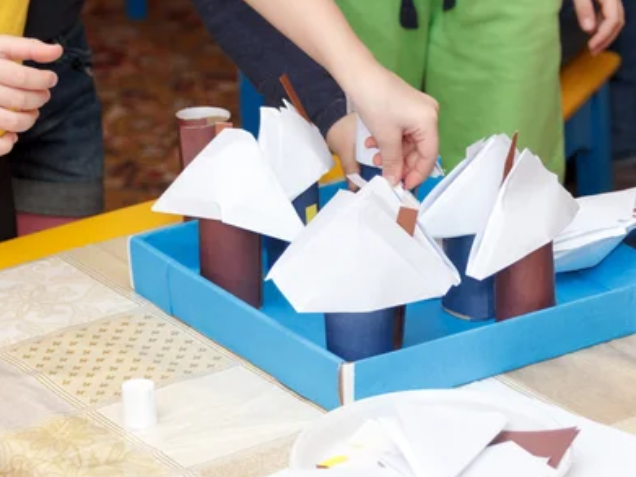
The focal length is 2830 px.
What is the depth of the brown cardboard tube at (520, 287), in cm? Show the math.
Opposite edges: (552, 243), (497, 320)
Real size ≈ 7.3 cm
Apparent size = √((552 - 497)² + (320 - 243)²) = 95 px
Distance = focal length · real size / apparent size = 2830 · 7.3 / 95 = 217.5 cm
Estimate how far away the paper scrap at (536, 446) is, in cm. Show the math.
Opposite edges: (491, 443), (575, 439)
Real size ≈ 5.9 cm
Apparent size = √((575 - 491)² + (443 - 439)²) = 84 px
Distance = focal length · real size / apparent size = 2830 · 5.9 / 84 = 198.8 cm
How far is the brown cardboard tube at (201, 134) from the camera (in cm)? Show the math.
Opposite edges: (186, 107), (186, 166)
Real size ≈ 5.0 cm
Apparent size = 166 - 107 = 59 px
Distance = focal length · real size / apparent size = 2830 · 5.0 / 59 = 239.8 cm
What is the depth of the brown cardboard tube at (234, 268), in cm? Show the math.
Opposite edges: (199, 219), (259, 307)
Real size ≈ 8.4 cm
Apparent size = √((259 - 199)² + (307 - 219)²) = 107 px
Distance = focal length · real size / apparent size = 2830 · 8.4 / 107 = 222.2 cm
